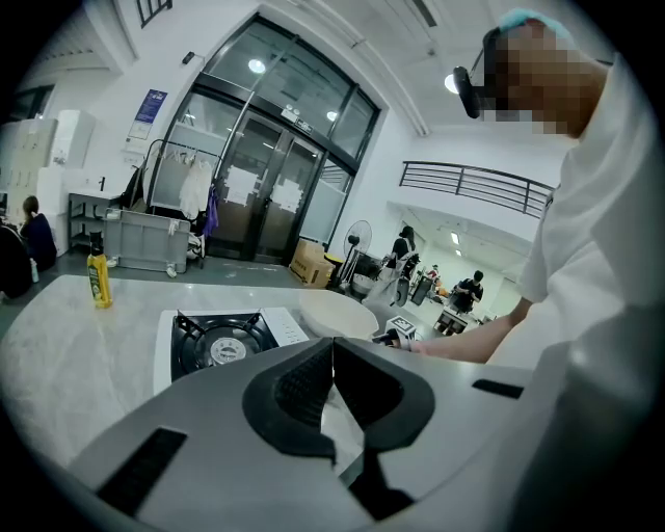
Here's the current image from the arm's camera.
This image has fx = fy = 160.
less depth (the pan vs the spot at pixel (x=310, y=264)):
pan
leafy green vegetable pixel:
not in the image
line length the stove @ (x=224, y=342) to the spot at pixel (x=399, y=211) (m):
5.0
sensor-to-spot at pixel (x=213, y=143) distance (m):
1.6
